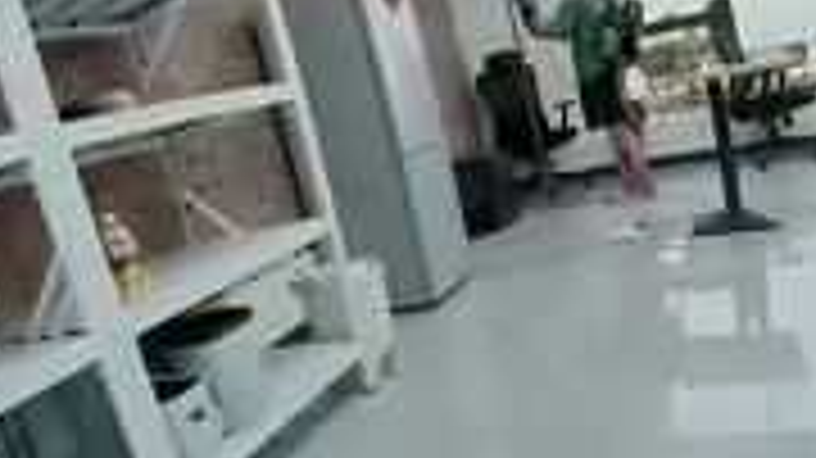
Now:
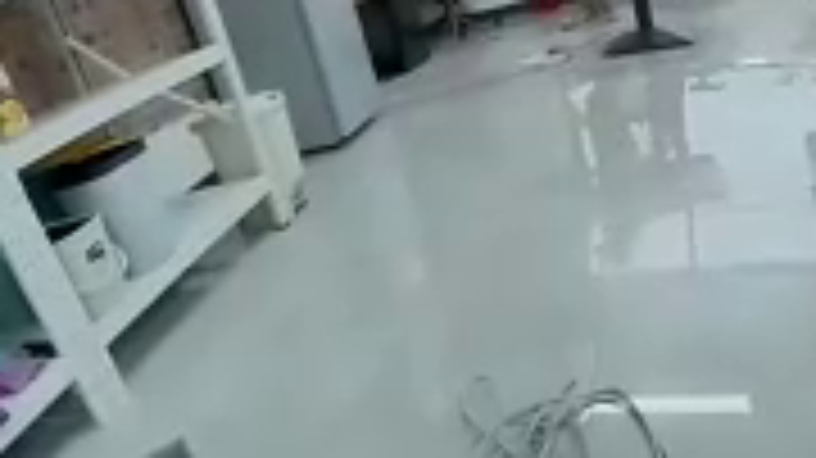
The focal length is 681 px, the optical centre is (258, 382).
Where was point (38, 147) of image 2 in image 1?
[156, 312]
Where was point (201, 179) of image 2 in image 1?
[293, 328]
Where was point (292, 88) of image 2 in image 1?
[390, 255]
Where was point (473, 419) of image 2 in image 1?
out of view
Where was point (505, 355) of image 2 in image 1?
out of view
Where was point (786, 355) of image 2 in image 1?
out of view
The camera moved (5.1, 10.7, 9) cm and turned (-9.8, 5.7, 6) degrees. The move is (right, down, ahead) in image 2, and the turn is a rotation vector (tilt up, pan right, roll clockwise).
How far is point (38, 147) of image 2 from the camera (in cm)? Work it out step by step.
Same point in image 1: (156, 312)
Lens distortion: too large to triangulate
Estimated depth ~ 126.2 cm
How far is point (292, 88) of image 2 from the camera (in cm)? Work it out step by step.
Same point in image 1: (390, 255)
Lens distortion: too large to triangulate
Estimated depth ~ 256.5 cm
